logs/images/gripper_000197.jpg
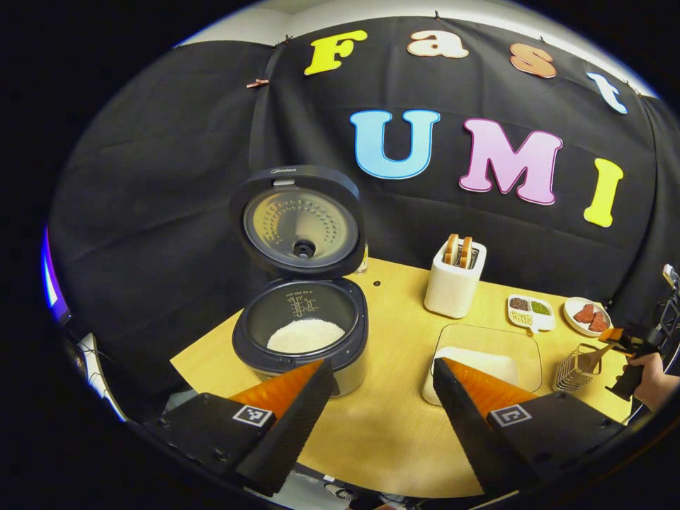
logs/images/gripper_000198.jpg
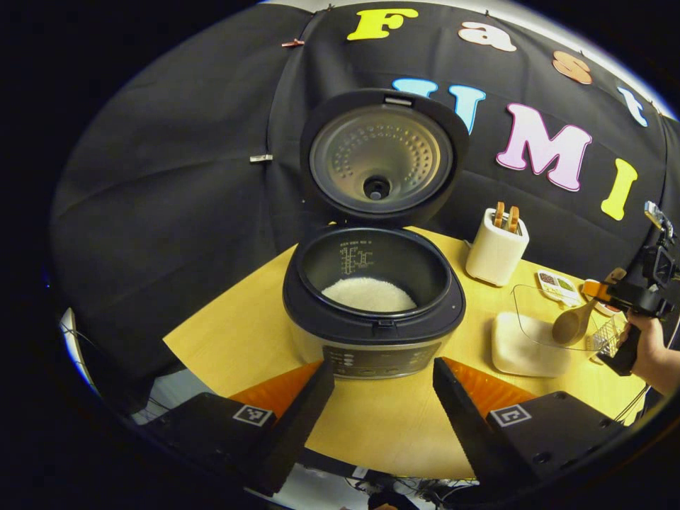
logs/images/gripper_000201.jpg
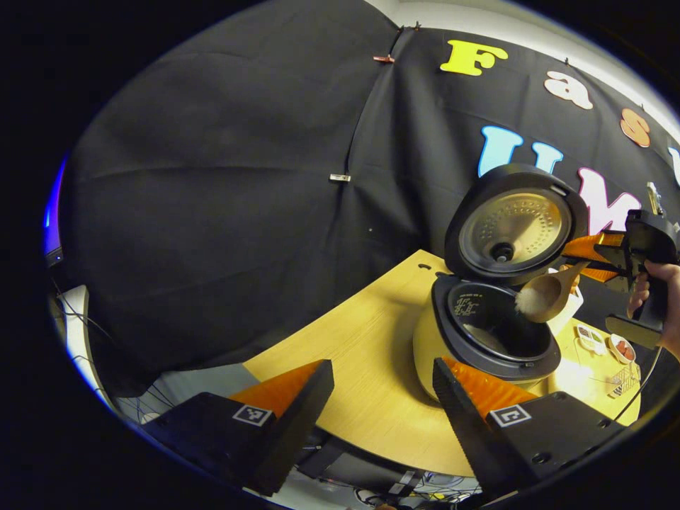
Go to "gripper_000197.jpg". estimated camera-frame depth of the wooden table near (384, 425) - 28 centimetres
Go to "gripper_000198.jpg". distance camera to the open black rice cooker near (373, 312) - 22 centimetres
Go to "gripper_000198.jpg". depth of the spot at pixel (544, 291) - 43 centimetres
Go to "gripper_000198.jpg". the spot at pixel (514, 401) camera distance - 6 centimetres
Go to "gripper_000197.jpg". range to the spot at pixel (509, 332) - 42 centimetres
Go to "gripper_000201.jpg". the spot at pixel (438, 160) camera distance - 76 centimetres
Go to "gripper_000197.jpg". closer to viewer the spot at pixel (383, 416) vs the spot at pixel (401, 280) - the spot at pixel (383, 416)
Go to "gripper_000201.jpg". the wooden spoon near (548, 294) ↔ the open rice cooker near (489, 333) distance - 18 centimetres
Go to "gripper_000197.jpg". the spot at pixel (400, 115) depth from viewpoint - 66 centimetres
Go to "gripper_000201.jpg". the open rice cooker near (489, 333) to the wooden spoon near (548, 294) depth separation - 14 centimetres
